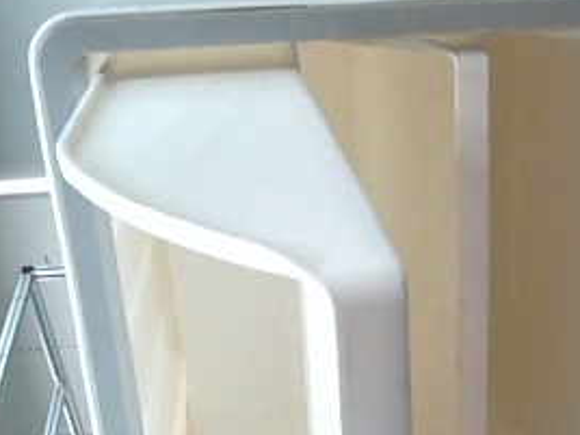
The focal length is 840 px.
- What's the z-distance of the spot at 269,61 from the camera? Tell me briefly.
- Roughly 11.4 in.
- quick q: the spot at 353,135 under 8.4 in from the cam? True or false?
- False
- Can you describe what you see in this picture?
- A close view of a pale, box-like structure with a grey outer frame, a smooth white panel with a raised edge, beige inner surfaces, and thin bars off to the left.
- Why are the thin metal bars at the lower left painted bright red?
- They aren't red; they're silver.
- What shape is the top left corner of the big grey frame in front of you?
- Rounded
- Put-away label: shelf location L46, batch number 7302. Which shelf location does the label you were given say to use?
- The label says shelf location L46.
- How far apart are the lip near 371,364 and the spot at 269,61 in real space, point to point? Tell me briefly.
- Estimated: 6.8 in.
- the depth at the lip near 371,364? Tell me briefly.
- It's about 5.4 in away.
